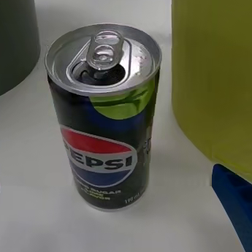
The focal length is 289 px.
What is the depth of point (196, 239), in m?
0.165
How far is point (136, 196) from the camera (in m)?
0.180
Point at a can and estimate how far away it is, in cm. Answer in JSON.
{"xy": [104, 115], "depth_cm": 11.9}
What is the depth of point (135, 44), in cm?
13.3
